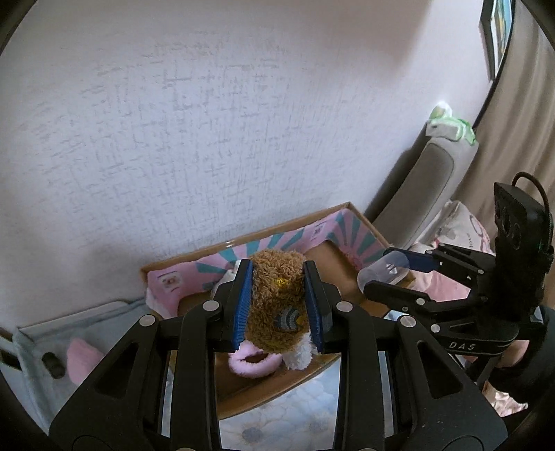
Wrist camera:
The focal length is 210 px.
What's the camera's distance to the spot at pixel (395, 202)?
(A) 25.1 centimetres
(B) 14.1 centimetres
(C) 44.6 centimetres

C

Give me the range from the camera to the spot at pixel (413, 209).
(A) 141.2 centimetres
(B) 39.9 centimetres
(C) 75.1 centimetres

B

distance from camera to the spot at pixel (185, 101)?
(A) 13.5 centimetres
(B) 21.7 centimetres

A

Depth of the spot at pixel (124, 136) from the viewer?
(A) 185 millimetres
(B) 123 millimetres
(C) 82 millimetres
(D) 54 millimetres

B

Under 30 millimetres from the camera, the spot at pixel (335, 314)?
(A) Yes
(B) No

B

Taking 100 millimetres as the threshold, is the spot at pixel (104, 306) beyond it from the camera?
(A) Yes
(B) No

A

